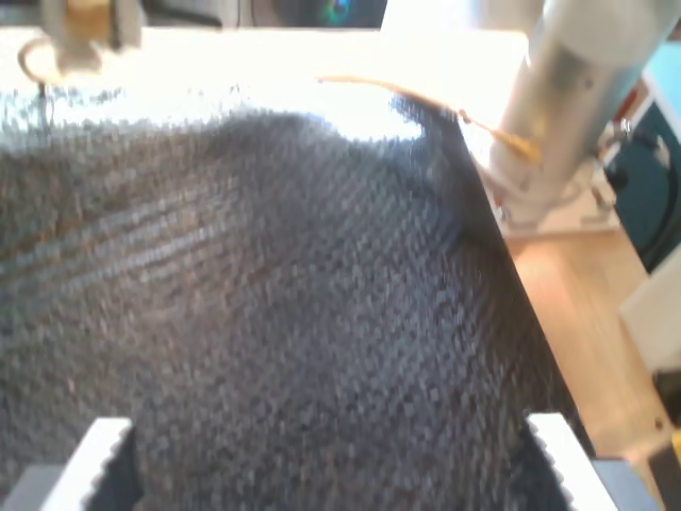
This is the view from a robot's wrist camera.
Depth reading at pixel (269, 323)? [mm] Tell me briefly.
I'd say 422 mm.
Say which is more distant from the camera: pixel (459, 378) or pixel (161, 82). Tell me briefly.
It's pixel (161, 82).
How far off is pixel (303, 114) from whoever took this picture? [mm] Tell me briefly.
About 531 mm.
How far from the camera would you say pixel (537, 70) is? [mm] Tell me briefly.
Estimated at 537 mm.
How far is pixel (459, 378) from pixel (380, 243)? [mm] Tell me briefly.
My estimate is 111 mm.
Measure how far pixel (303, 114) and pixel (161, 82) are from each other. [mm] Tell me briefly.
About 119 mm, straight-line.
